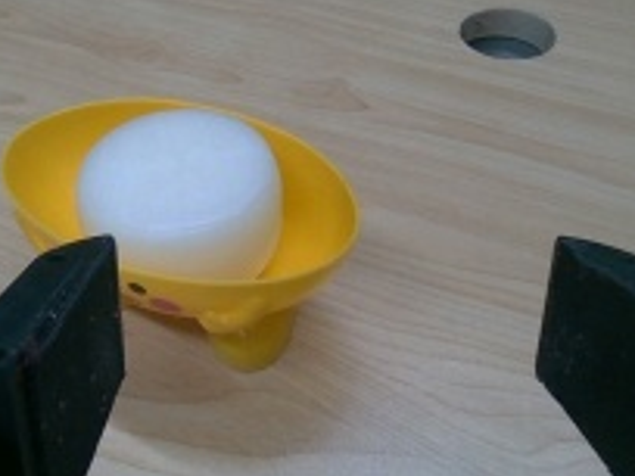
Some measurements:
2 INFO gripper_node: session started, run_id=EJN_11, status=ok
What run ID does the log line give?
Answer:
The log line gives the run ID as EJN_11.
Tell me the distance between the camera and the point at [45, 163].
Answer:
approximately 9.4 in
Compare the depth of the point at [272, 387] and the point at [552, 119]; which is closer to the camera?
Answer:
the point at [272, 387]
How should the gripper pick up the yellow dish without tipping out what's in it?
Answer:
Grip gently and keep it level.
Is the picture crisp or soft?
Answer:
The picture is rather soft and slightly blurry, with little fine detail.
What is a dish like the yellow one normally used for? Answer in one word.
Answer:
Holding
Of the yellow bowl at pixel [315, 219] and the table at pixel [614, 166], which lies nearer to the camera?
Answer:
the yellow bowl
